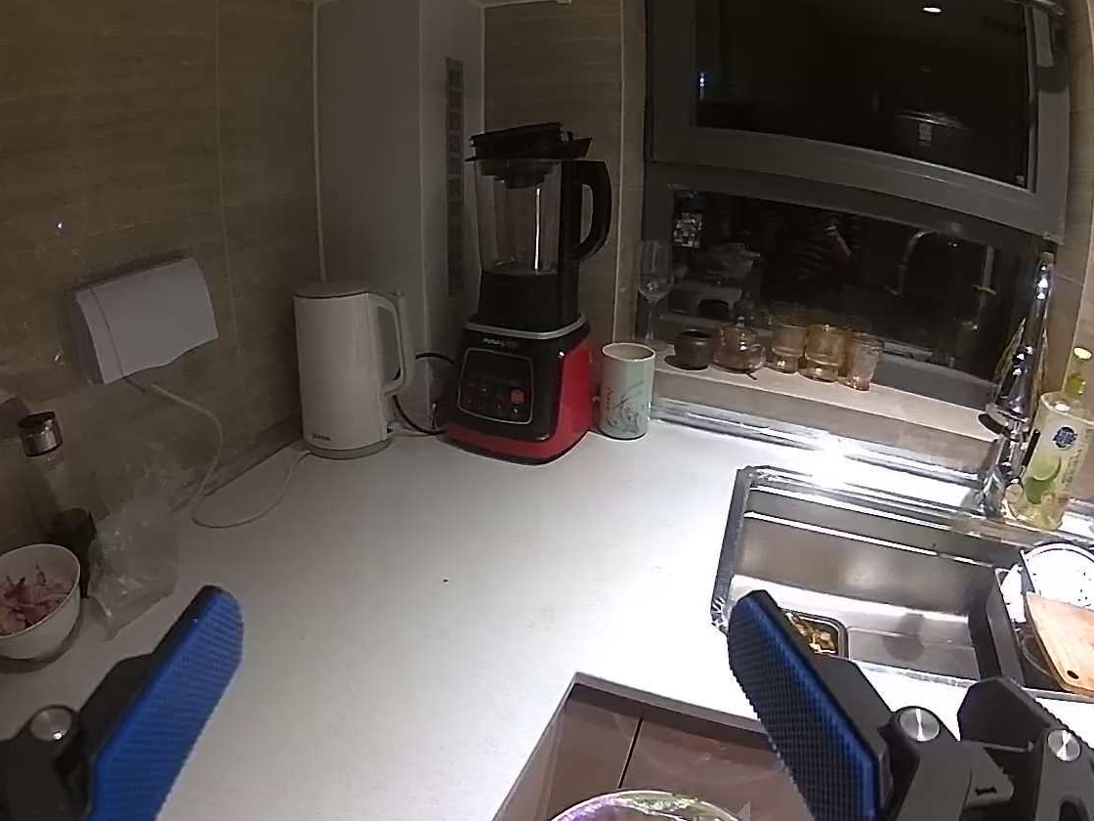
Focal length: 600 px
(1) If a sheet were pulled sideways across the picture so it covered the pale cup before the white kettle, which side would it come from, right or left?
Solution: Right
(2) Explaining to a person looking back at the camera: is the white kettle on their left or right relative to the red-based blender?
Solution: Right
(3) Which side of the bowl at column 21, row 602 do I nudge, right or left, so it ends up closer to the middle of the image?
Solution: Left
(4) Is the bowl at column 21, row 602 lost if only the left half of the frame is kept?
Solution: No
